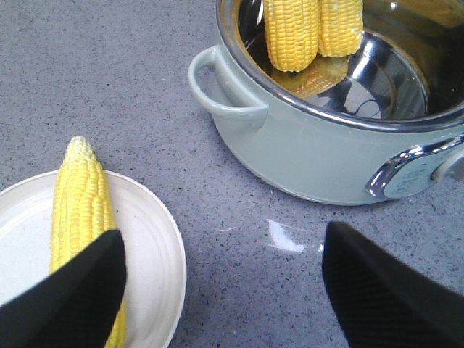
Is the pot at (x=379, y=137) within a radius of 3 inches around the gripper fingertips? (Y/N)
N

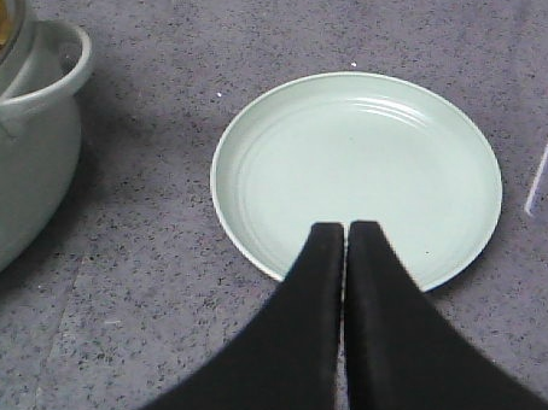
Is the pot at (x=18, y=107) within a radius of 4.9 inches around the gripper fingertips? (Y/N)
N

